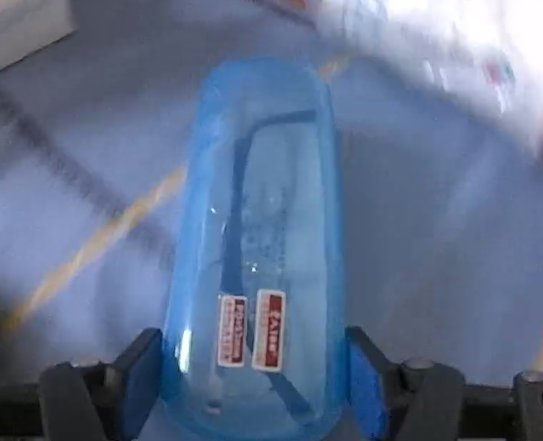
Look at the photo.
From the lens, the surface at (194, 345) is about 4.9 in away.
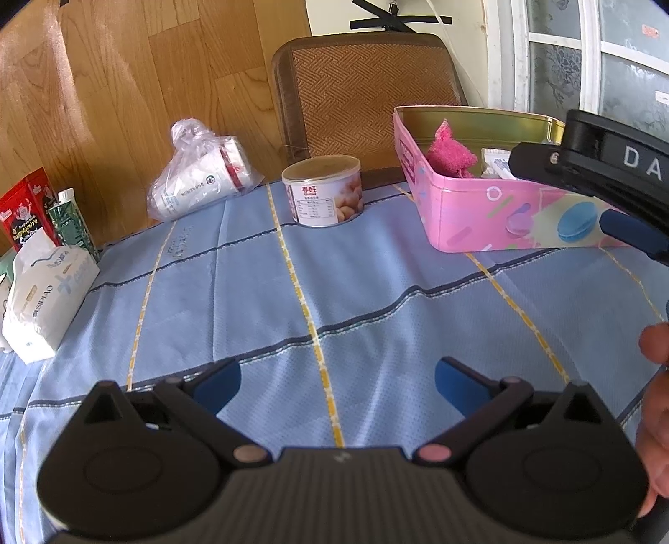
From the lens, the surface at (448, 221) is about 9.5 in away.
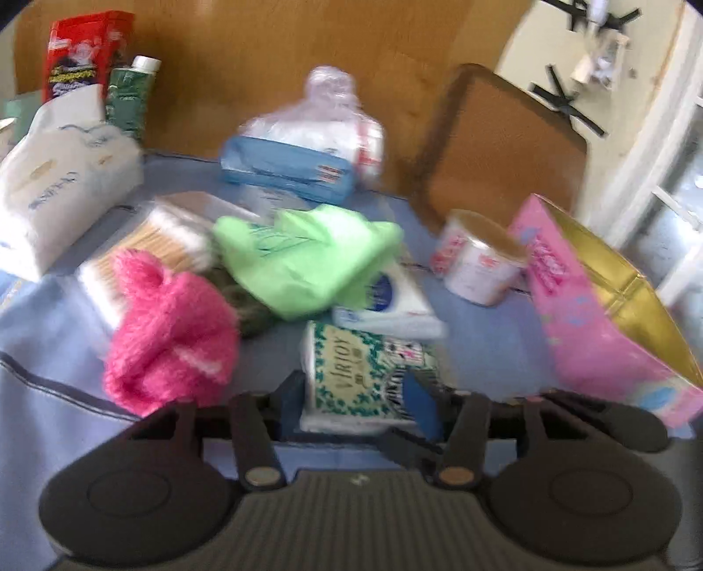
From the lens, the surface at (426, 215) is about 15.8 in away.
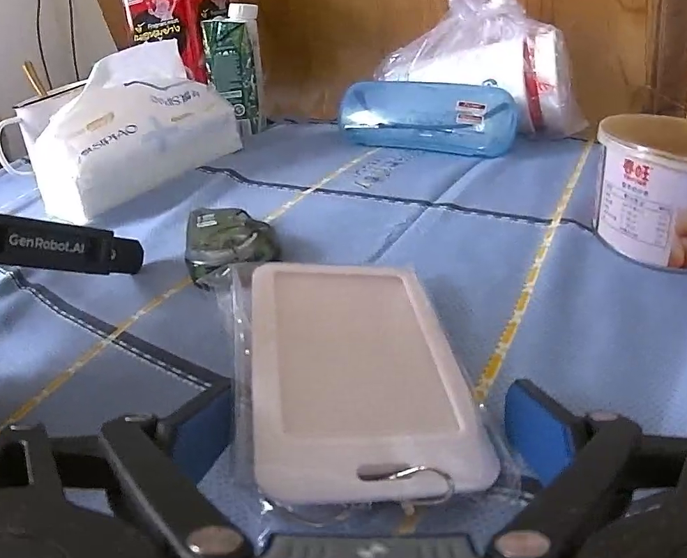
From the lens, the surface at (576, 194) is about 11.2 in away.
